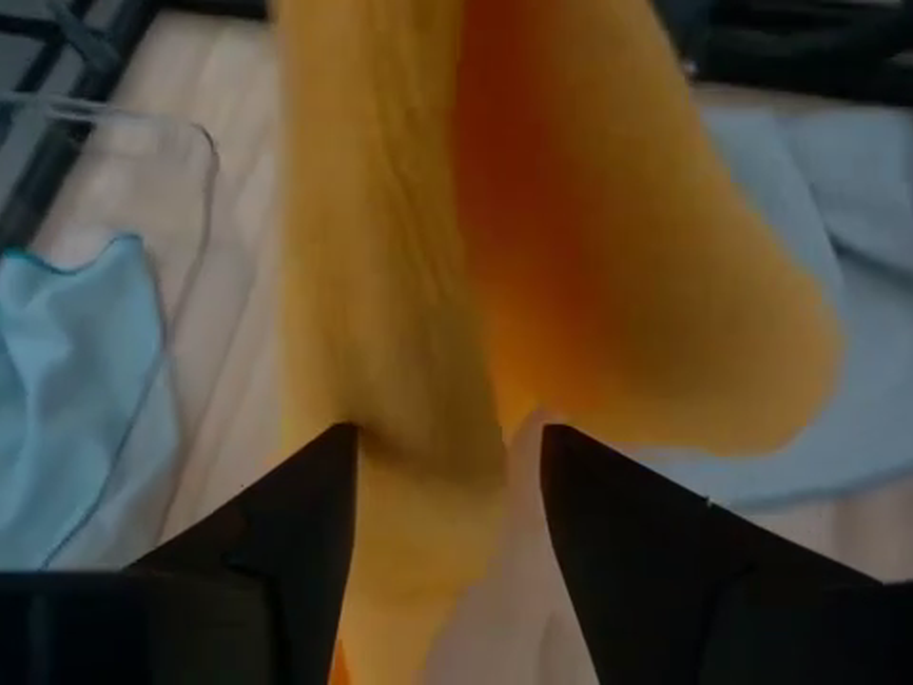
Fingertips to the light blue microfiber towel at pixel (46, 429), what's the distance? A rough figure will do.
Answer:
12 inches.
